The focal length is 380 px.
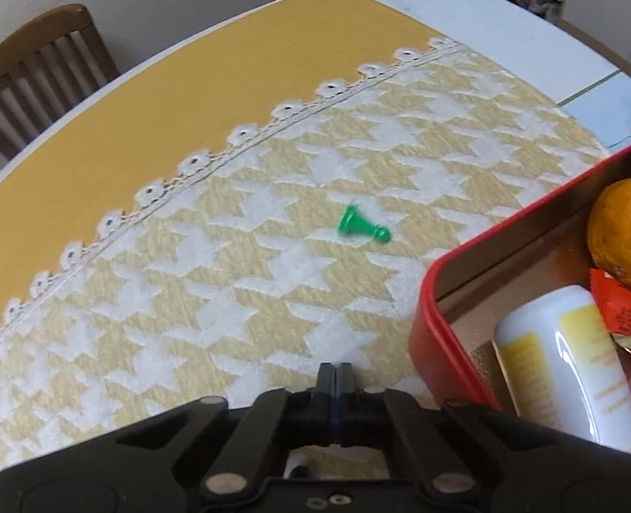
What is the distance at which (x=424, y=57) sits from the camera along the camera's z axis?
25.9cm

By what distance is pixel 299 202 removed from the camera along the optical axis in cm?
21.1

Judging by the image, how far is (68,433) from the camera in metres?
0.17

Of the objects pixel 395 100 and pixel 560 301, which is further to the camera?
pixel 395 100

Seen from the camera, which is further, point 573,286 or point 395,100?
point 395,100

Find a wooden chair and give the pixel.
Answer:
(34, 70)

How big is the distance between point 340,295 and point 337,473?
82 millimetres

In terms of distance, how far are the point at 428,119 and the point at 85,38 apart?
77.0cm

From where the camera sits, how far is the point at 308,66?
268 millimetres

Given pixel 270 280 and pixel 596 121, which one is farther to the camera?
pixel 596 121

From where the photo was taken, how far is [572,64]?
24.7 centimetres

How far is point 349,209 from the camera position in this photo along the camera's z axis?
0.668 ft

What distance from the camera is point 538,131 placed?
8.36 inches

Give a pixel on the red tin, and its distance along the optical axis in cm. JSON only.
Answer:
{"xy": [432, 287], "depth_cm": 11.2}

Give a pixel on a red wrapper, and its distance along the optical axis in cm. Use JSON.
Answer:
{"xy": [621, 316], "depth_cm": 12.5}

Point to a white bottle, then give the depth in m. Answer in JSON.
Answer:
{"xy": [564, 367], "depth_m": 0.103}

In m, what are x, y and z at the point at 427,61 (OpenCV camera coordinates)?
(0.082, -0.149, 0.255)

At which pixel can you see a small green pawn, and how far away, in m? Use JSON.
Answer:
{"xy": [361, 229], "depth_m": 0.197}

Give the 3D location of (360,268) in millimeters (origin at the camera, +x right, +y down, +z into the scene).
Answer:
(22, 6, 187)

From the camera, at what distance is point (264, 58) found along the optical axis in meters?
0.28

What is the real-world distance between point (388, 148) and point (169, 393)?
182 millimetres

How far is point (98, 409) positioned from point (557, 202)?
241 millimetres
